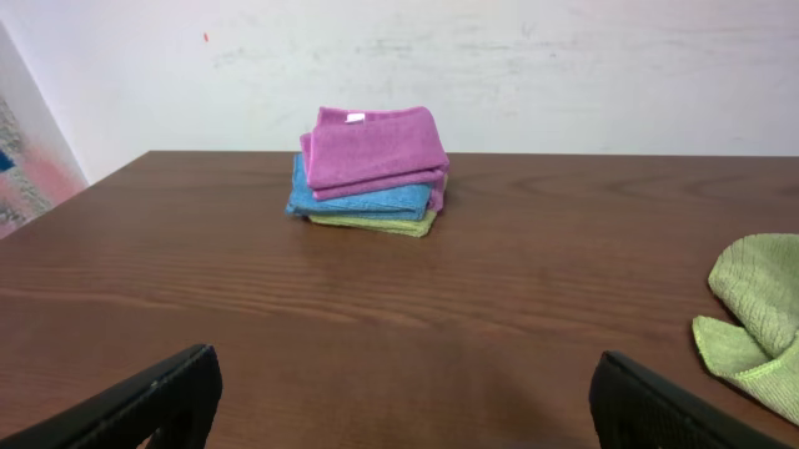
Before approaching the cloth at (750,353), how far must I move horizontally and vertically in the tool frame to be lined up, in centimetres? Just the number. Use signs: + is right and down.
24.6, 13.3
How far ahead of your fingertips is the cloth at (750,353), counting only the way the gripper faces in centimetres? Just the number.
14.4
